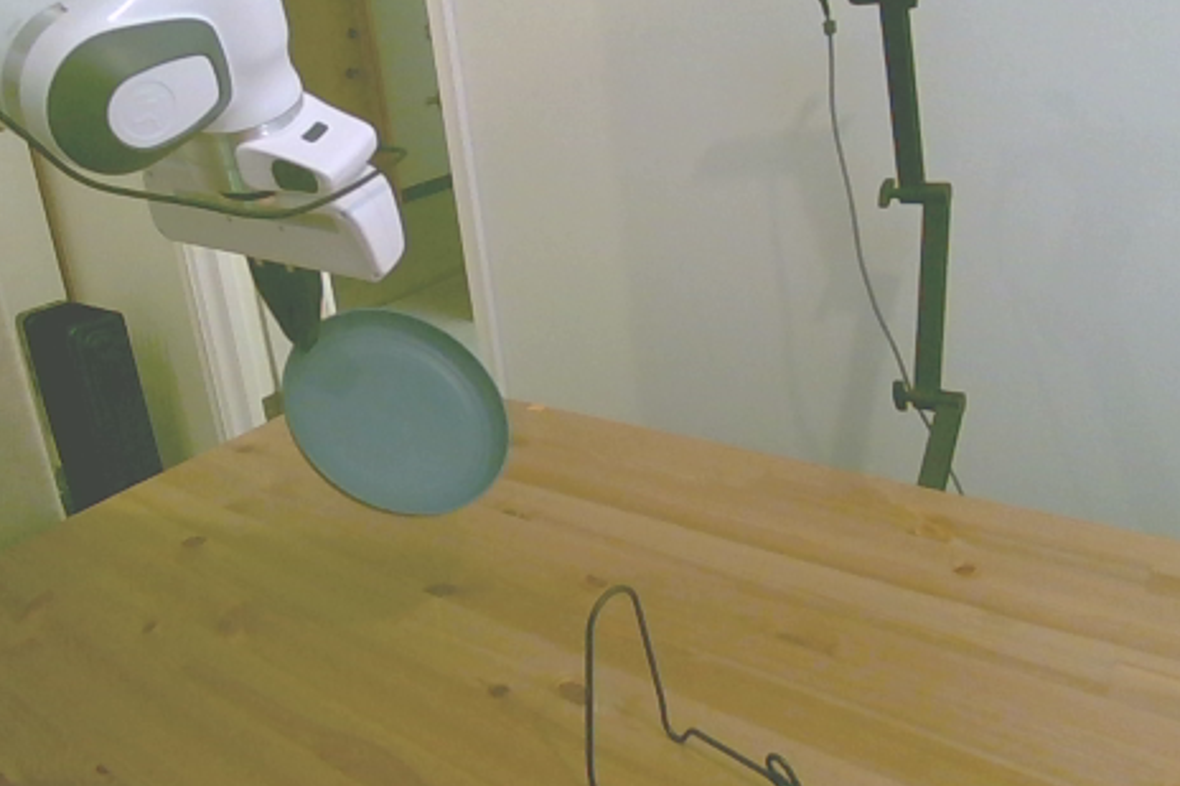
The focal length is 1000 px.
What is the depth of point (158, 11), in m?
0.568
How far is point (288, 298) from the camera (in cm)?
76.5
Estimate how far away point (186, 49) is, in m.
0.569
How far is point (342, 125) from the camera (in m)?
0.679
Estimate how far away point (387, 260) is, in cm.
69.8
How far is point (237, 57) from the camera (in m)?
0.613
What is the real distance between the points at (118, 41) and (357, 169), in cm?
17.1
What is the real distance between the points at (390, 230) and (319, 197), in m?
0.058
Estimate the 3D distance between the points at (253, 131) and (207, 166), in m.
0.044
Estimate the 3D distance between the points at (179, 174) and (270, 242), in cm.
8.0
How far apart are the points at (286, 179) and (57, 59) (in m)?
0.160
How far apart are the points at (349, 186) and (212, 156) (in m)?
0.090
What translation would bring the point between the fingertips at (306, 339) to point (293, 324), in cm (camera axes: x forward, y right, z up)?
-1.8, -0.6, 1.3
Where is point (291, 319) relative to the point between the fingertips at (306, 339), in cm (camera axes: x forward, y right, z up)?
-2.3, -0.7, 1.8
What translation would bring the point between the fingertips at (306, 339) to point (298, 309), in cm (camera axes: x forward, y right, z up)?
-3.8, 0.2, 2.6
